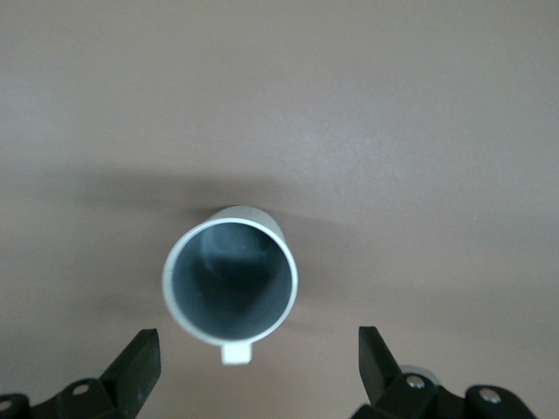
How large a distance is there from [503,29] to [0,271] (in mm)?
484

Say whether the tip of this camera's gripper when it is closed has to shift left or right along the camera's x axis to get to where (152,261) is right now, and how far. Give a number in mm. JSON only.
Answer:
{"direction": "left", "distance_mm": 105}

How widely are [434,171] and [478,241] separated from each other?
0.078 meters

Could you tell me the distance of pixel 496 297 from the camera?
315mm

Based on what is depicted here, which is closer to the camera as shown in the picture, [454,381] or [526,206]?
[526,206]

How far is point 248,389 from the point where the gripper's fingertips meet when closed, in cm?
19.5

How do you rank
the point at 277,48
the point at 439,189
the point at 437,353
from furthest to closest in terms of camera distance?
1. the point at 437,353
2. the point at 439,189
3. the point at 277,48

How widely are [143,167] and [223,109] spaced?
84 millimetres

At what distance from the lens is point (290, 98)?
284mm

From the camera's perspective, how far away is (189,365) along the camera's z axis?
1.039 feet

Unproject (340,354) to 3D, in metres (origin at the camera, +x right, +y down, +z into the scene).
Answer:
(0.055, 0.137, 0.319)

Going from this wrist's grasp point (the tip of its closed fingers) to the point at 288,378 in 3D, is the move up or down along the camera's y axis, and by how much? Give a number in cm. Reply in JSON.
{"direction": "down", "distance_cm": 10.0}

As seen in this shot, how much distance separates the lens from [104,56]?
27.5cm

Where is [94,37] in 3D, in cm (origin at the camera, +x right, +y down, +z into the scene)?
(-15.3, -14.2, 27.3)

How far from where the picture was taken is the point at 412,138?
0.292 metres

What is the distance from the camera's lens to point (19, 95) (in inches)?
10.95

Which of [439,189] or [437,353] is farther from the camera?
[437,353]

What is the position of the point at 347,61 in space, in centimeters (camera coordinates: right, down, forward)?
(5.5, -12.5, 28.1)

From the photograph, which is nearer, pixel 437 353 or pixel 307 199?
pixel 307 199

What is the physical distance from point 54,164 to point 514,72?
15.81 inches

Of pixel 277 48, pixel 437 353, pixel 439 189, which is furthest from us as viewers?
pixel 437 353

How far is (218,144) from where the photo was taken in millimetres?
288

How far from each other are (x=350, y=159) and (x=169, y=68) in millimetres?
170

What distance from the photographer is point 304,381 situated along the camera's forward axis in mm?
322

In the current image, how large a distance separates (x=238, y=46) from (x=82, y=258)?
22.9cm

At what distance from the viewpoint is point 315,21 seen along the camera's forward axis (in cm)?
27.6

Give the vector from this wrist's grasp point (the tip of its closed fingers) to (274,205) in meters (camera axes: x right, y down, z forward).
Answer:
(0.005, -0.064, 0.133)
